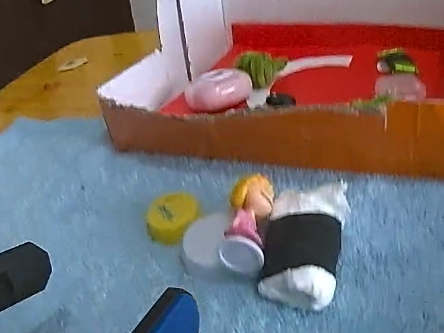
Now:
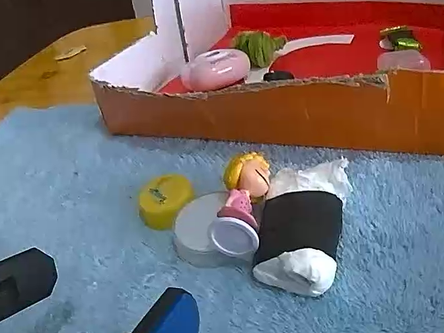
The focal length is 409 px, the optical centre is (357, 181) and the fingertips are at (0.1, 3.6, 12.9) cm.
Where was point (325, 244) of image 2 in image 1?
[325, 261]
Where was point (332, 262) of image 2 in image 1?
[331, 279]
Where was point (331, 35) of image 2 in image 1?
[330, 56]
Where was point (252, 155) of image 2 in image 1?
[257, 177]
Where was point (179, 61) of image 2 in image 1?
[182, 80]
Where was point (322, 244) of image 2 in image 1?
[322, 262]
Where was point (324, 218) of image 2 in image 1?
[324, 237]
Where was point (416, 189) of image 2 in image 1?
[410, 212]
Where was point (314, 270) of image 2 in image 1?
[316, 287]
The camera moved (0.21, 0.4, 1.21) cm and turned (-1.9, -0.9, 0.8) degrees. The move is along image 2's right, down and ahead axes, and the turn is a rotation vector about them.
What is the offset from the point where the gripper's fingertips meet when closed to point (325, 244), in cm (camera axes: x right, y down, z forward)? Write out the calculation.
In image 1: (325, 261)
Lens distortion: small
With the camera's turn undone = (325, 261) rotated by (1.9, 0.9, -0.8) degrees = (333, 247)
Disparity in x = 333 - 325 = 8 px, too small to triangulate
Depth by eye: about 14.6 cm
Right of the camera = (x - centre x) * depth / focal length = (325 - 357) * 14.6 / 409 = -1.1 cm
Down from the camera = (y - centre y) * depth / focal length = (244 - 181) * 14.6 / 409 = 2.2 cm
From the fingertips = (right, down, depth) - fingertips = (-1.1, 2.2, 14.6) - (0.1, 3.6, 12.9) = (-1.2, -1.4, 1.7) cm
Between the fingers? no
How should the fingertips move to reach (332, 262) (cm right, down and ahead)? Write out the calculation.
In image 1: (331, 279)
Lens distortion: small
With the camera's turn undone = (331, 279) rotated by (1.9, 0.9, -0.8) degrees = (339, 265)
Disparity in x = 339 - 332 = 7 px, too small to triangulate
Depth by eye: about 14.4 cm
Right of the camera = (x - centre x) * depth / focal length = (332 - 357) * 14.4 / 409 = -0.9 cm
Down from the camera = (y - centre y) * depth / focal length = (262 - 181) * 14.4 / 409 = 2.9 cm
From the fingertips = (right, down, depth) - fingertips = (-0.9, 2.9, 14.4) - (0.1, 3.6, 12.9) = (-1.0, -0.7, 1.5) cm
Between the fingers? no
